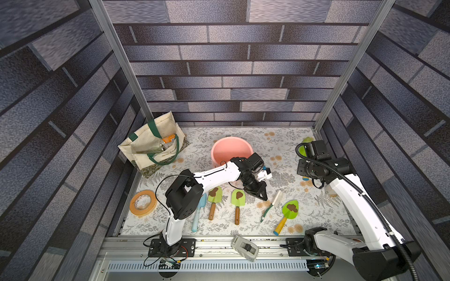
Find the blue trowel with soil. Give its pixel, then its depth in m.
(196, 214), 0.838 m
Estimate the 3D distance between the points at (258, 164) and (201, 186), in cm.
30.5
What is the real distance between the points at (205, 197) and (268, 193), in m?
0.33
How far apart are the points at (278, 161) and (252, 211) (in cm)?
35.6
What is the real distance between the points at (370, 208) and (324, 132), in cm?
88.3
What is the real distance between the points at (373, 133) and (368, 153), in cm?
10.2
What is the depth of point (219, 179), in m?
0.56
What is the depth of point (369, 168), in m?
0.81
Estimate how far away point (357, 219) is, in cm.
44.5
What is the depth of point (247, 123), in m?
1.26
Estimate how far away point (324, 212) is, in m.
0.86
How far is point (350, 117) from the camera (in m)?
0.93
